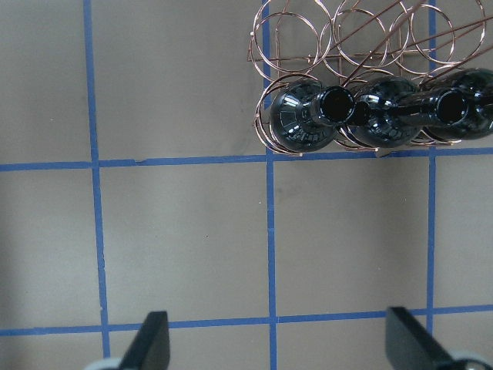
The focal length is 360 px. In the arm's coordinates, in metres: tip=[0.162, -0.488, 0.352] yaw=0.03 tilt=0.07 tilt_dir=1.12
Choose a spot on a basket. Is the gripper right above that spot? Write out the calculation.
Basket: at (338, 31)
Spot straight below the gripper: (249, 218)
Offset right in the image: about 0.128 m
Offset up in the image: about 0.261 m
Image right, in the arm's axes = (cos(yaw), sin(yaw)) = (cos(0.03), sin(0.03)) = (1.000, 0.030)
Image up, in the arm's axes = (-sin(yaw), cos(yaw)) = (-0.030, 1.000)
Move = offset right * image right + offset up * image up = 0.128 * (1.000, 0.030) + 0.261 * (-0.030, 1.000) = (0.120, 0.265) m
New position = tip + move = (0.162, -0.488) + (0.120, 0.265) = (0.282, -0.223) m
Distance to move = sqrt(0.120^2 + 0.265^2) = 0.291 m
Lined up (within 0.02 m)? 0.291 >= 0.02, so no
